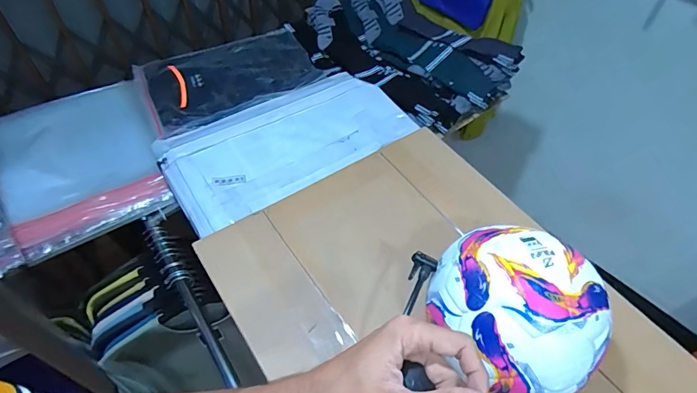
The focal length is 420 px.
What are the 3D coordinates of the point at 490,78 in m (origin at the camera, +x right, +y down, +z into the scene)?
(0.377, -0.312, 1.120)

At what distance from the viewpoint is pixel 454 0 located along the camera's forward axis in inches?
58.54

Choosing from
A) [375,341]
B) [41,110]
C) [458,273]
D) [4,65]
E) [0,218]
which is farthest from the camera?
[4,65]

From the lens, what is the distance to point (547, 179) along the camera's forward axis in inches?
71.97

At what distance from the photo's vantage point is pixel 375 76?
1.103 metres

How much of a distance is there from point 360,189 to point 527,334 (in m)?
0.408

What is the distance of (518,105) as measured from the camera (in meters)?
1.757

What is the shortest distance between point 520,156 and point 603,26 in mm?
586

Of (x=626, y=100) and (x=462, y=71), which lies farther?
(x=626, y=100)

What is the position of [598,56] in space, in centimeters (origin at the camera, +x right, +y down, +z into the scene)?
(90.3, -50.6, 152.7)

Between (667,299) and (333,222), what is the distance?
5.115ft

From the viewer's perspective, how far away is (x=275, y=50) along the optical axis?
1023 millimetres

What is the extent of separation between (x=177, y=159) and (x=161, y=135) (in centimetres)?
8.4

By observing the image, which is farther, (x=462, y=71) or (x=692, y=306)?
(x=692, y=306)

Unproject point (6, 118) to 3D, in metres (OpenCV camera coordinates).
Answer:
(-0.766, -0.174, 0.947)

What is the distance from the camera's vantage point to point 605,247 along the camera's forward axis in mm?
1745

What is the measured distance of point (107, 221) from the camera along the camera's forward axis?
806mm

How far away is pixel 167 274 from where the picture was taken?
2.656ft

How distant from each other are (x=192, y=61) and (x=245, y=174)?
39.2cm

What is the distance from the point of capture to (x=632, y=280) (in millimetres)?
1691

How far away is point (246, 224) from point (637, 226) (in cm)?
161.5

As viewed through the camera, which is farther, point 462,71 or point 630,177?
point 630,177

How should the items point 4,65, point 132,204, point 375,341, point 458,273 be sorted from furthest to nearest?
point 4,65 → point 132,204 → point 458,273 → point 375,341
